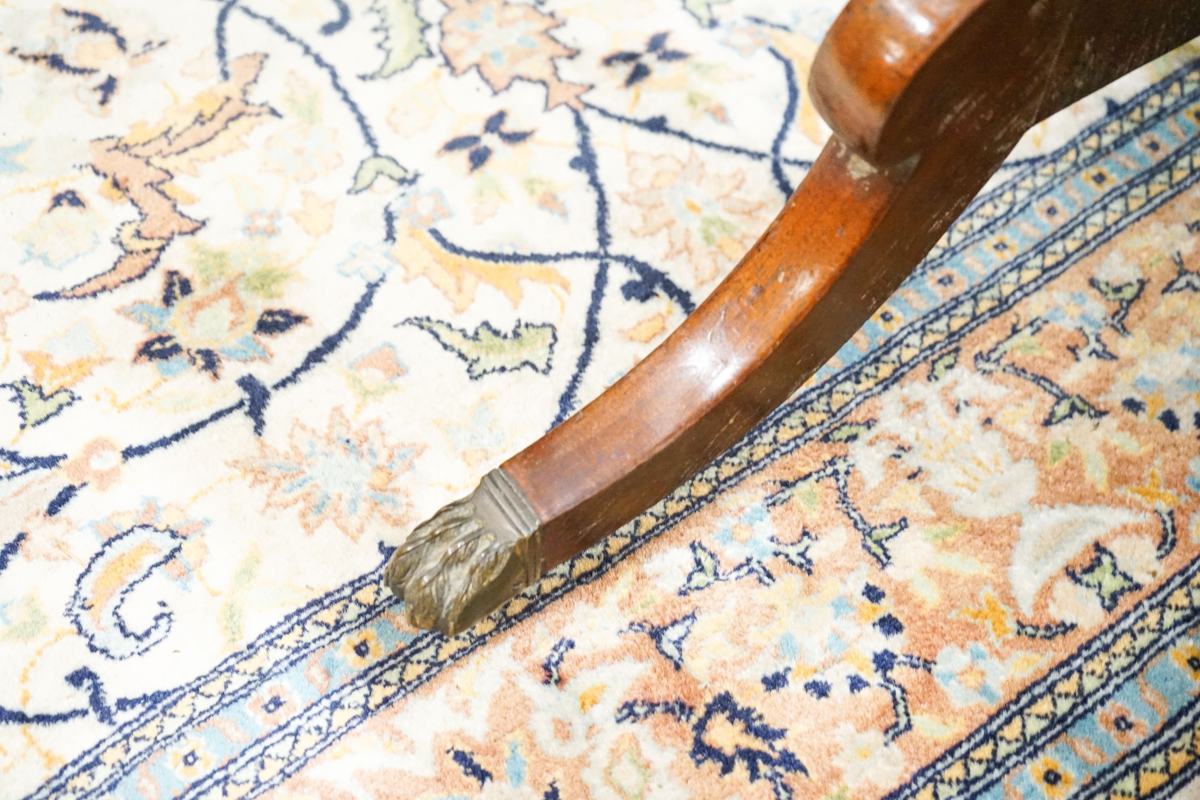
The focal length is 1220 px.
Looking at the picture, what's the actual width of the metal claw foot seen at column 468, row 558 in inches? Just the number. -> 1.7
